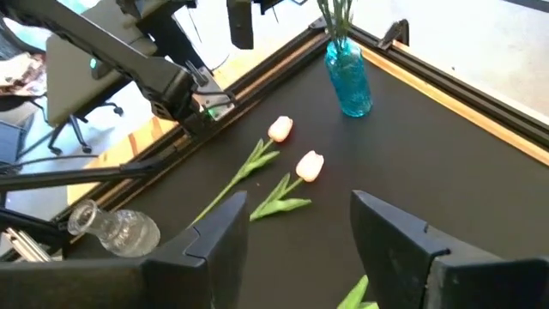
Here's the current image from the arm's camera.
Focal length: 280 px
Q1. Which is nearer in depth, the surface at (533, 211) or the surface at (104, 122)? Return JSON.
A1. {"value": "surface at (533, 211)"}

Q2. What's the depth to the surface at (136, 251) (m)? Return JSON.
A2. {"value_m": 0.45}

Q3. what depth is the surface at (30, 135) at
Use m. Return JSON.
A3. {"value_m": 2.55}

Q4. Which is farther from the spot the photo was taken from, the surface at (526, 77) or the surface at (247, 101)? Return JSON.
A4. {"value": "surface at (526, 77)"}

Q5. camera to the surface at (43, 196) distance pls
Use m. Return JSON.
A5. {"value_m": 1.71}

